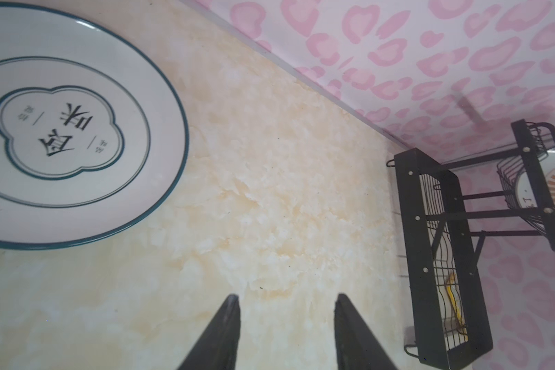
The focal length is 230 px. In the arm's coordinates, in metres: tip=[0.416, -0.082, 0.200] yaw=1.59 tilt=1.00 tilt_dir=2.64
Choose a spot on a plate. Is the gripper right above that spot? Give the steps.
Plate: pixel (77, 130)
Spot straight below the gripper: (166, 283)
Offset right in the image ≈ -0.100 m
Offset up in the image ≈ 0.130 m
Image right, in the arm's axes = (cos(yaw), sin(yaw)) = (cos(1.59), sin(1.59)) = (-0.019, 1.000)
Image up, in the arm's axes = (-sin(yaw), cos(yaw)) = (-1.000, -0.019)
Move = offset right · image right + offset up · image up = -0.100 · (-0.019, 1.000) + 0.130 · (-1.000, -0.019) = (-0.128, -0.102) m
Target = tip + move = (0.416, -0.082) + (-0.128, -0.102) = (0.288, -0.184) m
Distance to move = √((-0.128)² + (-0.102)²) = 0.164 m
Lined up (within 0.02 m)? 0.164 ≥ 0.02, so no
